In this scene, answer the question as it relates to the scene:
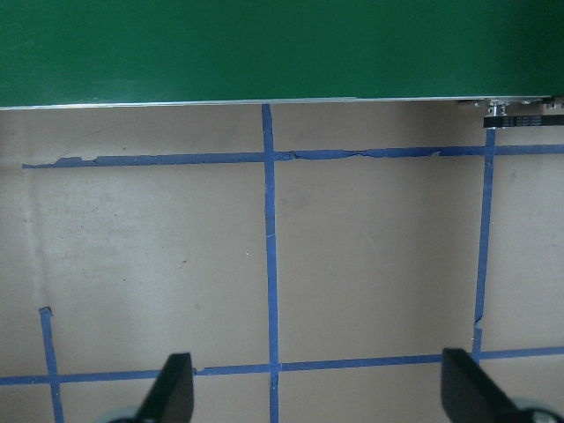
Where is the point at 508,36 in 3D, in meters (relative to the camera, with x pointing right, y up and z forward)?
(0.196, 0.153, 0.356)

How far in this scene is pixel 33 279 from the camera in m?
0.438

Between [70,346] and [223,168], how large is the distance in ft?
0.866

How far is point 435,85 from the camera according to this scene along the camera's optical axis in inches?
14.04

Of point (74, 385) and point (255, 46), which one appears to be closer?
point (255, 46)

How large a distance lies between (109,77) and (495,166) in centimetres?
39.9

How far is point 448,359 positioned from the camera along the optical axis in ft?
0.454

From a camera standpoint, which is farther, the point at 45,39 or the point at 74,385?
the point at 74,385

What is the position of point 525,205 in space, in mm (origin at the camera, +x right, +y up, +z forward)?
(271, 6, 460)

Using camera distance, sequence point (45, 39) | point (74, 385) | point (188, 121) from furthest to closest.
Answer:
1. point (74, 385)
2. point (188, 121)
3. point (45, 39)

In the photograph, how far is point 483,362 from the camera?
0.491m

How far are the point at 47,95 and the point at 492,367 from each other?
0.553 metres

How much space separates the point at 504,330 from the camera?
48.4 centimetres

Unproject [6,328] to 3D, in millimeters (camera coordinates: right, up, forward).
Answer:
(-307, -129, 446)

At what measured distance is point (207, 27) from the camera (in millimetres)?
337

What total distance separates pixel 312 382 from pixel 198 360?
135mm

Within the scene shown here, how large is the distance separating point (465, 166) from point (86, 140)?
403 millimetres

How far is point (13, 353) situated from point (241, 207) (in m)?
0.303

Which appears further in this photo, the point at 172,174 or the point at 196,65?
the point at 172,174

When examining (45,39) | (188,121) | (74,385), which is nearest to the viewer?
(45,39)

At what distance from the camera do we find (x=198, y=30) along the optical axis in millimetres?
337

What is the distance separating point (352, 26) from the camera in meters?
0.345

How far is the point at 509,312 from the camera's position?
48.1 cm
